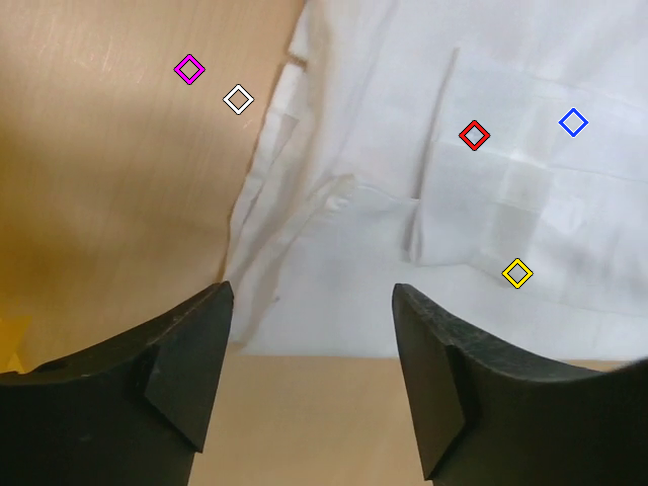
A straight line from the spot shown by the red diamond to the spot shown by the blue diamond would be 3.6 inches long.
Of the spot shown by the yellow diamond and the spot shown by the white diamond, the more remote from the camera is the spot shown by the yellow diamond.
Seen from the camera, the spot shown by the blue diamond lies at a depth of 10.7 inches.
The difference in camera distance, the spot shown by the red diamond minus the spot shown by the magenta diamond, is 3.0 inches.
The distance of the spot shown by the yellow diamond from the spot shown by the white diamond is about 9.0 inches.
